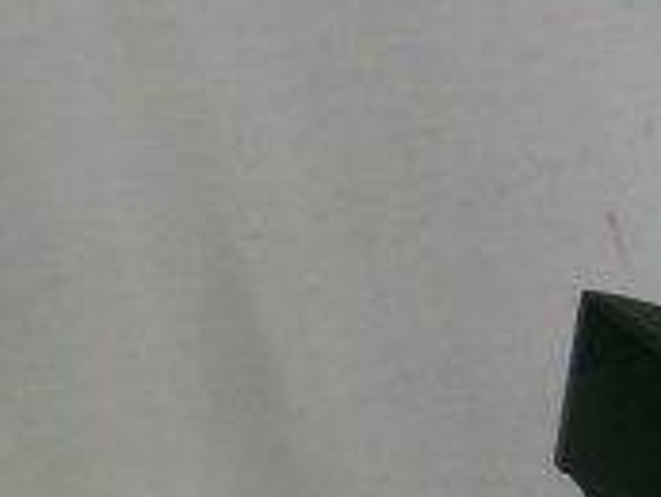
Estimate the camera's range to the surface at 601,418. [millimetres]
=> 106 millimetres
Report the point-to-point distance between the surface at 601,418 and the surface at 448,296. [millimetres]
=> 126 millimetres
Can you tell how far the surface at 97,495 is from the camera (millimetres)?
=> 210 millimetres
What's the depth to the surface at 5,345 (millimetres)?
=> 212 millimetres
